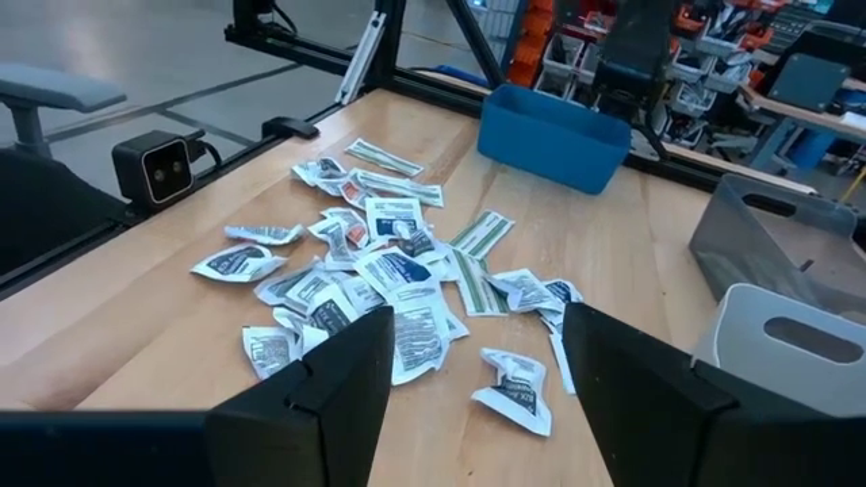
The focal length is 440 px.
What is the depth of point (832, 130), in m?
1.744
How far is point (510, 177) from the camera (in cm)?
53.9
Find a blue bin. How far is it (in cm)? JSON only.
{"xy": [545, 135], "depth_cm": 52.8}
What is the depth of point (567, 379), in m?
0.299
